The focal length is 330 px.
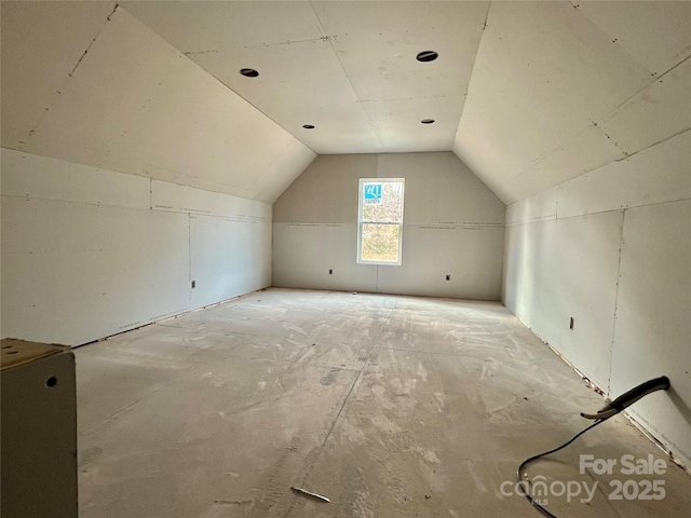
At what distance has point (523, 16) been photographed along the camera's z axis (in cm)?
198

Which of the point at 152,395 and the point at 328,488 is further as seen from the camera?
the point at 152,395

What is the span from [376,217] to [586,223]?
3.94m

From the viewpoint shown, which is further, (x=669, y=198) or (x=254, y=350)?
(x=254, y=350)

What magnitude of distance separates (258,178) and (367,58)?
3.26 m

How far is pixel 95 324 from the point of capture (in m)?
3.28

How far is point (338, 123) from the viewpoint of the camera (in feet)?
14.8

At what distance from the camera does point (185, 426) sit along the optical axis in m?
1.93

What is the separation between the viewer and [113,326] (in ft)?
11.4

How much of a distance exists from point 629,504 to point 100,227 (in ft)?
14.2

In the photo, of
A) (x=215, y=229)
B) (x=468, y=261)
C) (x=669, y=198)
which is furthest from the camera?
(x=468, y=261)

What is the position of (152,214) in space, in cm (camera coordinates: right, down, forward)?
(-227, -53, 394)

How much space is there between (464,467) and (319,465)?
719 millimetres

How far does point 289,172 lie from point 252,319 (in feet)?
10.2

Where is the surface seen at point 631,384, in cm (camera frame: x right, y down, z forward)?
(180, 79, 210)

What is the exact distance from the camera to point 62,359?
72 cm

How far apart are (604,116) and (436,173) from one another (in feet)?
13.1

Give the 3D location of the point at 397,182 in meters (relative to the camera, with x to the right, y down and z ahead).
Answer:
(0.99, -1.44, 6.32)

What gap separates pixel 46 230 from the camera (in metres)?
2.83

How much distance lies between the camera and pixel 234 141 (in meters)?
4.31

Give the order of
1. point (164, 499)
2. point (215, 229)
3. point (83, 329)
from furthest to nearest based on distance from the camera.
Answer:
point (215, 229) > point (83, 329) > point (164, 499)

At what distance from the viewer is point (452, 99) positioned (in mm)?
3609

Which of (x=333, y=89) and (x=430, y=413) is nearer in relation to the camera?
(x=430, y=413)
